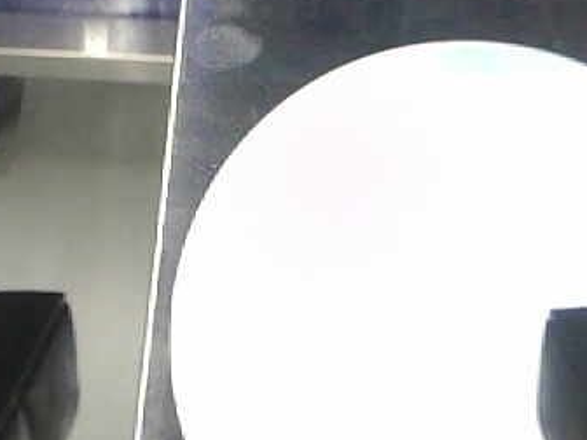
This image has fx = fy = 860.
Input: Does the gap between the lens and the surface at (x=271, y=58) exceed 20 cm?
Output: Yes.
